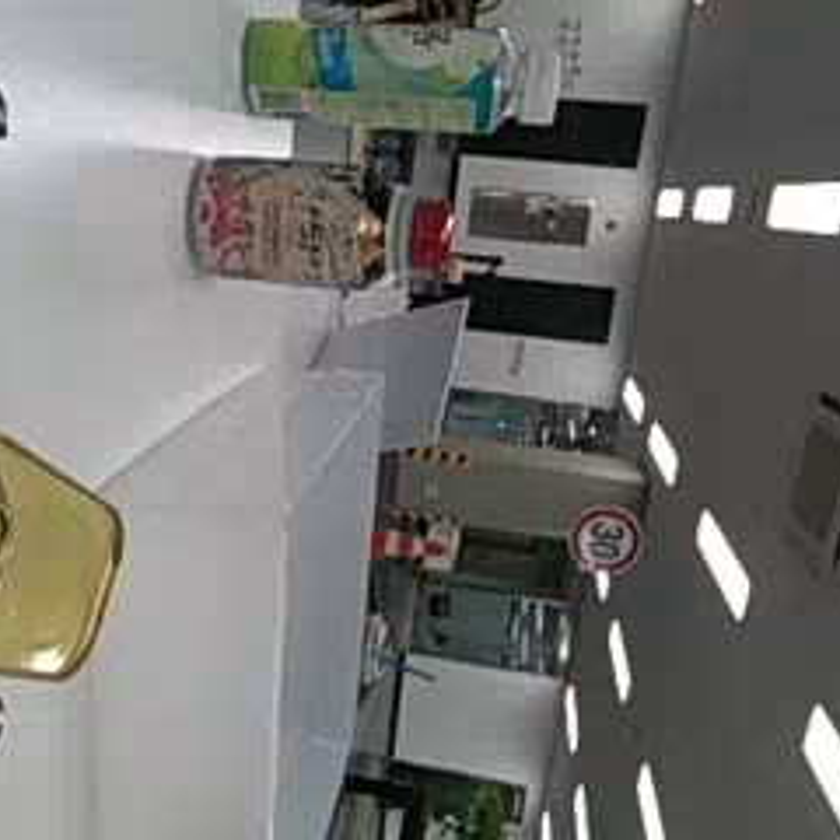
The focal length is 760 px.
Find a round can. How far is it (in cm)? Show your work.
Position in the image: (285, 229)
Edge pixels: (189, 216), (377, 230)
Size in pixels = √((377 − 189)² + (230 − 216)²) = 189 px
True size ≈ 9.9 cm
Distance from the camera = focal length × true size ÷ size in pixels = 760 × 9.9 ÷ 189 = 39.8 cm
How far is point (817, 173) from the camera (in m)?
4.512
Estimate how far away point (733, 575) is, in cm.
484.5
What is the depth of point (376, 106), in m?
0.439
